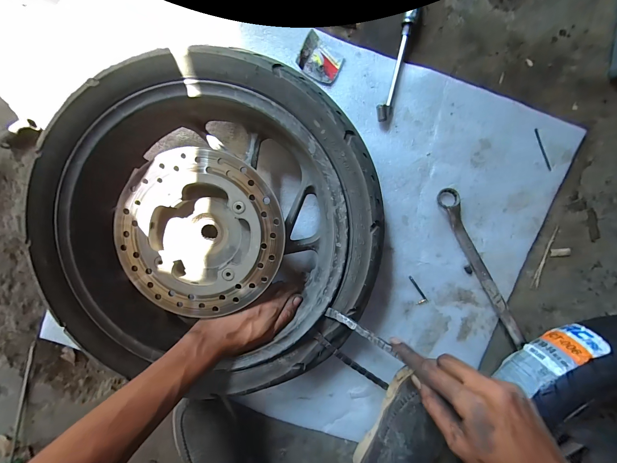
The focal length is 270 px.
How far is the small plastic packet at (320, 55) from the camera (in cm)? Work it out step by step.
Opposite edges: (302, 45), (336, 78)
Physical size ≈ 7.5 cm
Apparent size = √((336 - 302)² + (78 - 45)²) = 47 px
Distance from the camera = focal length × physical size / apparent size = 270 × 7.5 / 47 = 43.1 cm
